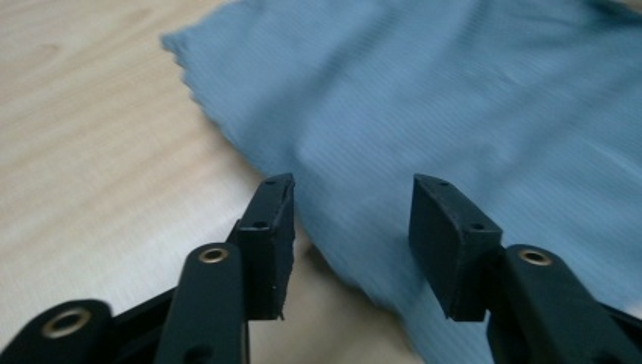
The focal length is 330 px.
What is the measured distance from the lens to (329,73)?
15.6 centimetres

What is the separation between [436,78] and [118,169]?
0.15 metres

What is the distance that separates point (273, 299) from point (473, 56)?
160 mm

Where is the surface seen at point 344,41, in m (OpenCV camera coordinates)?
(0.012, -0.071, 0.165)

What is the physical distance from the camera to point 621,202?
5.06 inches

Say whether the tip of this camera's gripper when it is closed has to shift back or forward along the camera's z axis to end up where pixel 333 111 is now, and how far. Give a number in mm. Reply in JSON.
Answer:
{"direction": "forward", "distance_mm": 27}

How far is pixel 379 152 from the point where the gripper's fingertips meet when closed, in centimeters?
2.6

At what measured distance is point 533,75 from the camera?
0.535ft

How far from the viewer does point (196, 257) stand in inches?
2.64

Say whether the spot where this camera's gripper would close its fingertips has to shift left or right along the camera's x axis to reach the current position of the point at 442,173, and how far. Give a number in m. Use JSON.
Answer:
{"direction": "right", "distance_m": 0.035}

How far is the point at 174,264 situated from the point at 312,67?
10.4 centimetres

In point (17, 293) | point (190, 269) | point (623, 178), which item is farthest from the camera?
point (623, 178)

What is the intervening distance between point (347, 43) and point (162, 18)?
0.11 m

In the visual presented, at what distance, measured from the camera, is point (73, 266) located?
0.379ft

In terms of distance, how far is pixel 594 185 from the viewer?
133 mm

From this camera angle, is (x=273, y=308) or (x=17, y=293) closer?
(x=273, y=308)

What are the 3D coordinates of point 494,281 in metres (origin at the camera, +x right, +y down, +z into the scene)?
(0.037, 0.021, 0.070)

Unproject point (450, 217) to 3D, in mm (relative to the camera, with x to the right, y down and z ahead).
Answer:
(30, 8, 76)

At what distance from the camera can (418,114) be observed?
0.464 ft

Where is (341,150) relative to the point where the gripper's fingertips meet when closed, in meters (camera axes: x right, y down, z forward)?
(-0.002, -0.019, 0.011)

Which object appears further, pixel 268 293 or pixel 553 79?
pixel 553 79

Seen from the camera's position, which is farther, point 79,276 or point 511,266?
point 79,276

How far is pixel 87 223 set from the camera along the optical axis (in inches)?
4.85

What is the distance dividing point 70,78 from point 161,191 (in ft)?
0.29

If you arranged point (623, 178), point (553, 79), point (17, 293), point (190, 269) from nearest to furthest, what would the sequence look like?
point (190, 269)
point (17, 293)
point (623, 178)
point (553, 79)

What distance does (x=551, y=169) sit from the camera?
13.6 cm

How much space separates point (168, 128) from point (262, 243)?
0.10m
